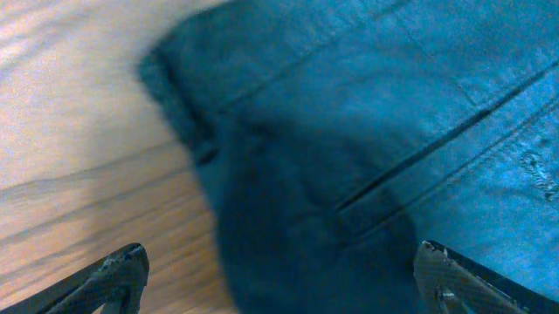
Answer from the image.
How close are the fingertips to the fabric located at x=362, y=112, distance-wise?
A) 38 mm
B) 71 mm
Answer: B)
